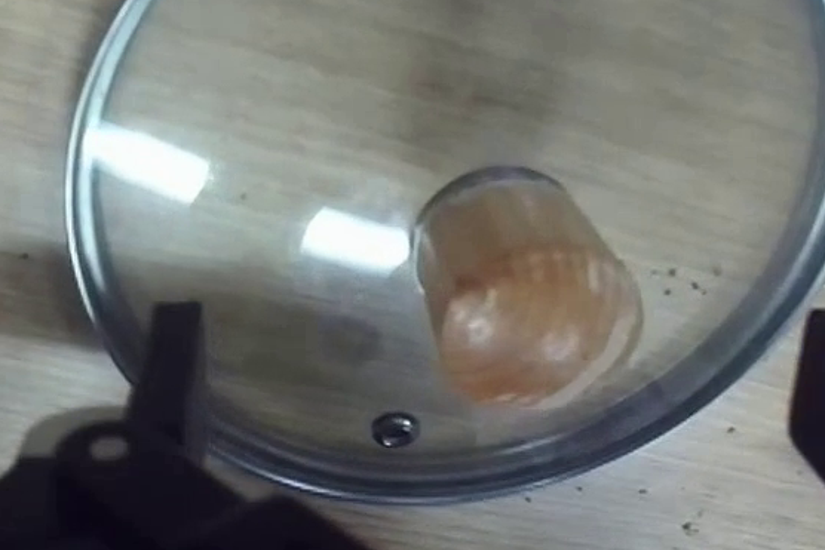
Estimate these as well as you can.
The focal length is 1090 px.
**in the photo, does the lid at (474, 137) have to go down or up to get to the brown knob?**
down

**Is the measured width of the brown knob below 0.6 inches? Yes or no?**
No

